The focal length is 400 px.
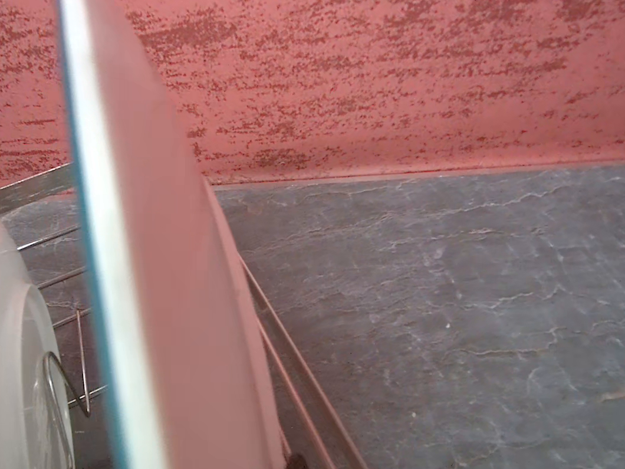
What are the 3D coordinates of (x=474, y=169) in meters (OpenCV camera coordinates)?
(0.149, -0.056, 0.406)

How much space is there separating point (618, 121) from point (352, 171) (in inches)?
8.62

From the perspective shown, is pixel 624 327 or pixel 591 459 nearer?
pixel 591 459

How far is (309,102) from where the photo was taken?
0.348 metres

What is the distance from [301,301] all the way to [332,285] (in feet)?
0.084

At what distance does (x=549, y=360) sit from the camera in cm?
25.1

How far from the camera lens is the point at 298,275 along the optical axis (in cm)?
29.9

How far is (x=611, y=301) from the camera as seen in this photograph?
27.7 centimetres

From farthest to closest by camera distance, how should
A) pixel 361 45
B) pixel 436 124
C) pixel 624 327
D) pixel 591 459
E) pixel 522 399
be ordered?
pixel 436 124 > pixel 361 45 > pixel 624 327 > pixel 522 399 > pixel 591 459

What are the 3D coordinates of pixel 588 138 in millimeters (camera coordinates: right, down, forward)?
(236, -77, 389)

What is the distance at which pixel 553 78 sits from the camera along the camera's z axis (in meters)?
0.346

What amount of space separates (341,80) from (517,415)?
0.251m

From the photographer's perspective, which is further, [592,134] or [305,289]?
[592,134]

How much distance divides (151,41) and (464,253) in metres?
0.283

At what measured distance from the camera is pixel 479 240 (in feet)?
1.037

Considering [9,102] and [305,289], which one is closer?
[305,289]

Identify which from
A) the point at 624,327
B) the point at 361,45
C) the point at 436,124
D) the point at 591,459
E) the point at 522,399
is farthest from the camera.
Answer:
the point at 436,124

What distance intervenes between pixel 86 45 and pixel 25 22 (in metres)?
0.330

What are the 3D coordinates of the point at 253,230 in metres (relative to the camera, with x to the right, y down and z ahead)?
(-0.052, -0.003, 0.332)

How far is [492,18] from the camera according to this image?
31.2cm

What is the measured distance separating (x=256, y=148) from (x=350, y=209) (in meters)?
0.106

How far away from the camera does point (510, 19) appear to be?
12.37 inches

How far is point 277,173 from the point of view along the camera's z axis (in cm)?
39.6
